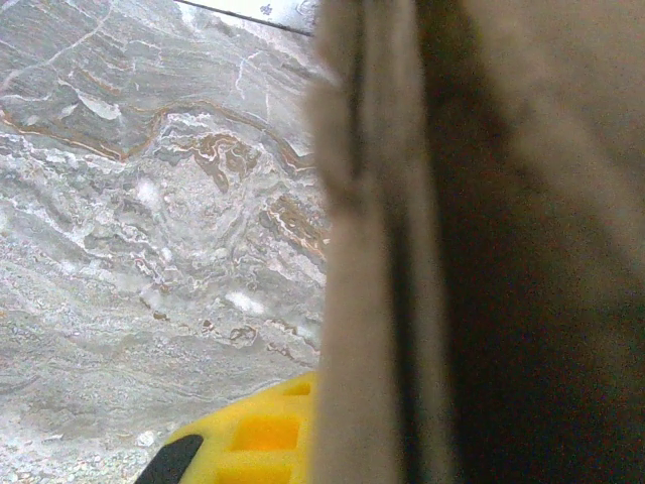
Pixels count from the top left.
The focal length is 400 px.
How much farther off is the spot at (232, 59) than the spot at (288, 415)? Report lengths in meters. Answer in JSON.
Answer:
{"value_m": 0.272}
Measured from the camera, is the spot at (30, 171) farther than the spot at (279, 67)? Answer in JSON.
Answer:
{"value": false}
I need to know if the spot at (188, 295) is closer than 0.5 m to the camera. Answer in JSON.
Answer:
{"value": true}
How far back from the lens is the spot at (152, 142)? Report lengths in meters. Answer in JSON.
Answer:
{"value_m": 0.299}
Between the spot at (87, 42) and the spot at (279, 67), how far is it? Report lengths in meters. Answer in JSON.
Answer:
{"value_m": 0.154}
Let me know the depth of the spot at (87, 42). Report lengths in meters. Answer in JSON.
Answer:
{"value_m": 0.286}
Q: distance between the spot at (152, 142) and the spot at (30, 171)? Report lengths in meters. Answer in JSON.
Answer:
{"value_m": 0.081}
